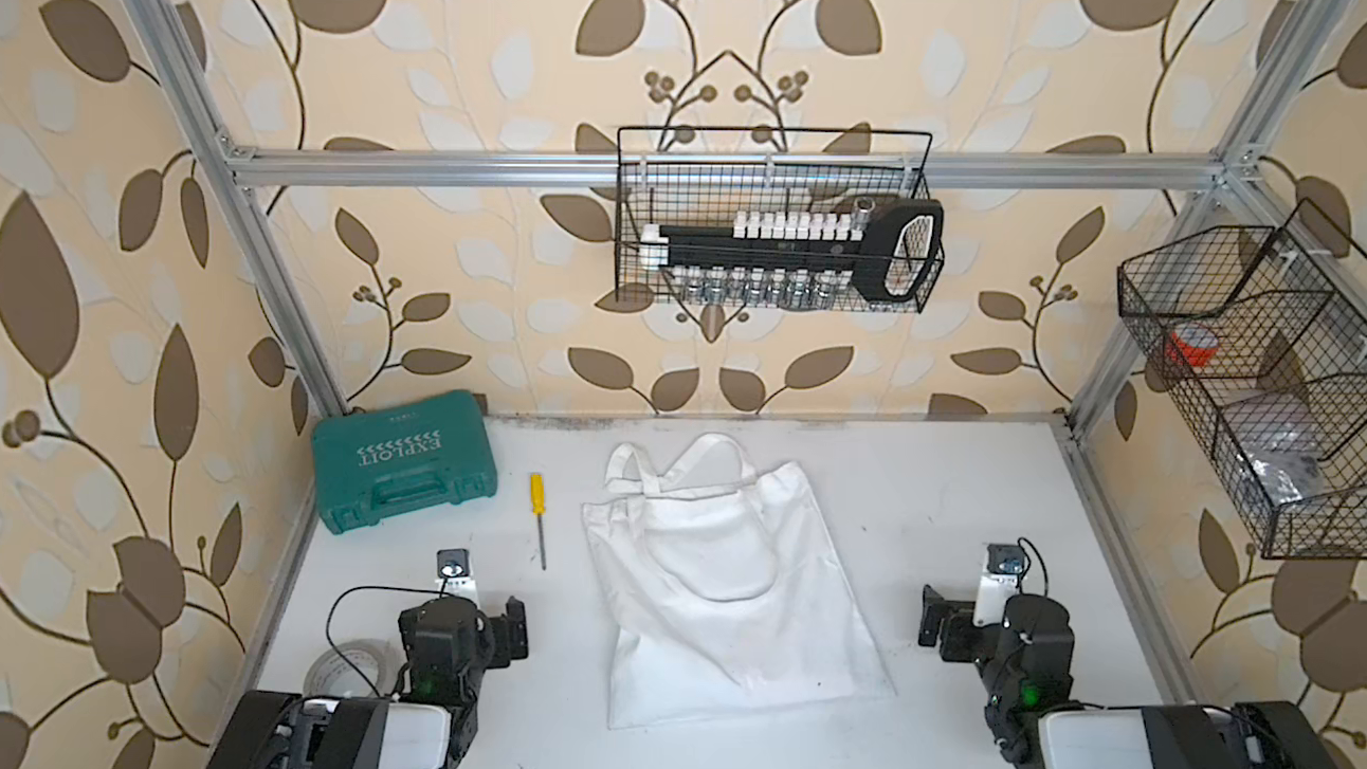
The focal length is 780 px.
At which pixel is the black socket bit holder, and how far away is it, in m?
(887, 251), 0.858 m
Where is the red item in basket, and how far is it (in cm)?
(1192, 343), 88.7 cm
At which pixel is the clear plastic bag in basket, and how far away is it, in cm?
(1289, 454), 75.5 cm
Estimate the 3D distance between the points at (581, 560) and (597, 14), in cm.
64.4
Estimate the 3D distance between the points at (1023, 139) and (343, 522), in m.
0.99
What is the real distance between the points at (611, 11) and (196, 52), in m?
0.46
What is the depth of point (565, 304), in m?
1.10
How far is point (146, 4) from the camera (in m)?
0.79
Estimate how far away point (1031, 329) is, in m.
1.14
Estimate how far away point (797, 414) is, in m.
1.25
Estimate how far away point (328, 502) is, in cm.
106.7
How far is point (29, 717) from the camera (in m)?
0.68
